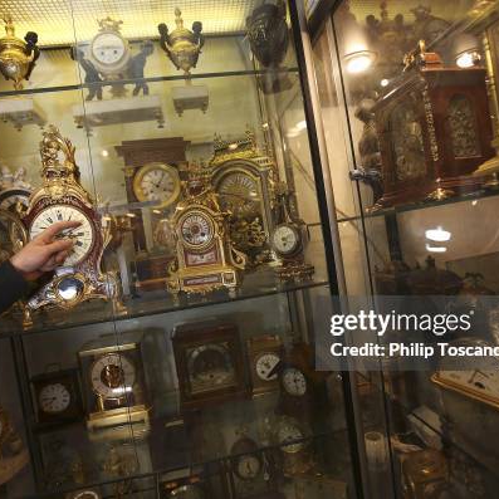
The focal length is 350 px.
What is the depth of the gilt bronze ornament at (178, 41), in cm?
137.6
